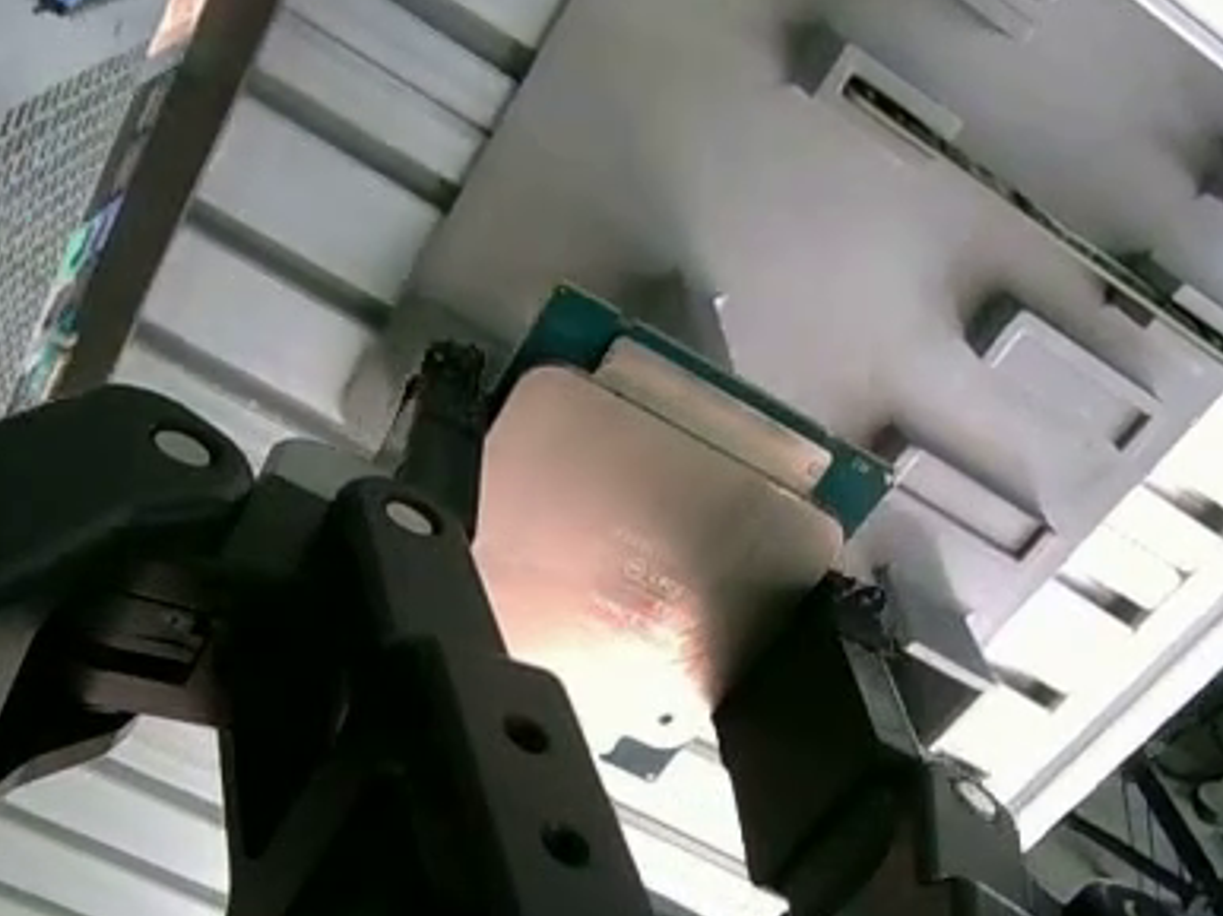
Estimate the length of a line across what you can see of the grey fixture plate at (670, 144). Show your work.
Real size ≈ 21.5 cm
Edges: (540, 56), (1189, 422)
Size in pixels = √((1189 - 540)² + (422 - 56)²) = 745 px
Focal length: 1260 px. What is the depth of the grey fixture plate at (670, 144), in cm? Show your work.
Distance = focal length · real size / size in pixels = 1260 · 21.5 / 745 = 36.4 cm
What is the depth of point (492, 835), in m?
0.08
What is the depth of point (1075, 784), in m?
0.45
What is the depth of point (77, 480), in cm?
9.6
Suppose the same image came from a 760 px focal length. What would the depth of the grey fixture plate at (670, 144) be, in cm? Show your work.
Distance = focal length · real size / size in pixels = 760 · 21.5 / 745 = 21.9 cm
